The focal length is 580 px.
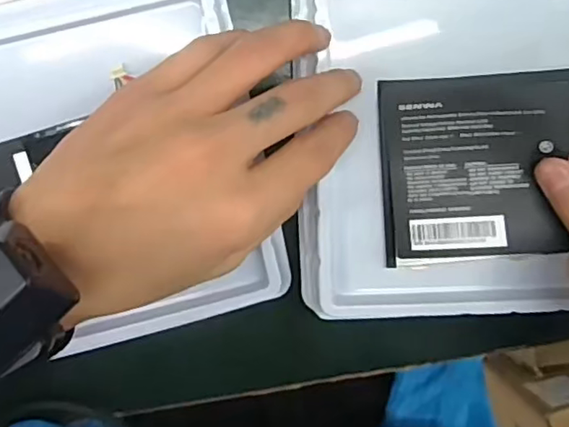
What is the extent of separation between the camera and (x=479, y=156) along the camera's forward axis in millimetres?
280

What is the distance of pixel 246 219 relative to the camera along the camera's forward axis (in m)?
0.21

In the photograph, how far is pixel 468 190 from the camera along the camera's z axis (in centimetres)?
28.3

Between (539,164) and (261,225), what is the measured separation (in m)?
0.14

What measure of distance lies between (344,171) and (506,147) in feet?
0.25

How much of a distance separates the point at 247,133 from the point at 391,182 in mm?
101

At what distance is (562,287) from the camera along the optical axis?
0.30 meters

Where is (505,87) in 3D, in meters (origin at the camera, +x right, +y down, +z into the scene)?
(0.102, -0.060, 0.269)

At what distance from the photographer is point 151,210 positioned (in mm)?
203

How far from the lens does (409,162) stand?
28.2cm

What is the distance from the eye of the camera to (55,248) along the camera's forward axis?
0.682ft

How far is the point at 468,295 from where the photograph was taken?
0.31m

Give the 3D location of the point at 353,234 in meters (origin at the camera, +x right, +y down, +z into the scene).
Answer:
(0.033, 0.008, 0.294)

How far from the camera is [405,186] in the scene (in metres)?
0.28

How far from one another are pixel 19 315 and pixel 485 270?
225 millimetres

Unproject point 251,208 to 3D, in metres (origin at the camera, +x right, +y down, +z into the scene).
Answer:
(-0.012, -0.003, 0.207)
